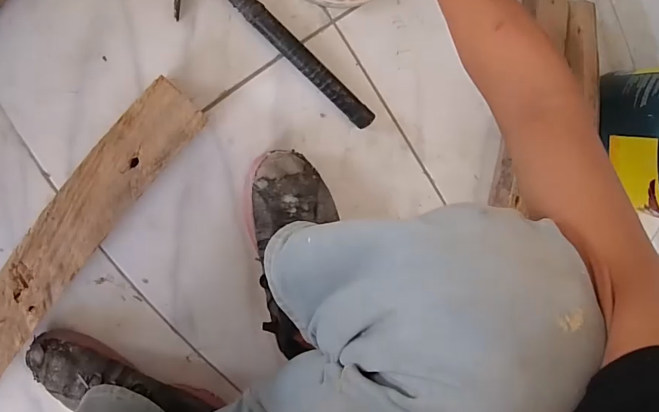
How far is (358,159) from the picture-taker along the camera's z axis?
60.9cm

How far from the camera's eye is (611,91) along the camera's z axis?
668mm

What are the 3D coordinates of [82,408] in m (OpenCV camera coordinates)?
(-0.245, 0.204, 0.382)

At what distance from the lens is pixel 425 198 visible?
65.7 cm

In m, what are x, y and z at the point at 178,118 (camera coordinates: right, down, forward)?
(-0.159, -0.088, 0.467)

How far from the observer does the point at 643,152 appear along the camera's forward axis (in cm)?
59.5

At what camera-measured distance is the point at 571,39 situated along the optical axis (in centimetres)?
64.5

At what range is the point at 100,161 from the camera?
45.3cm

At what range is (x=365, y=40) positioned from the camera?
0.581m

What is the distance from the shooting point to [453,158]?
65.7 centimetres

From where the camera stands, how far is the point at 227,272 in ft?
1.875
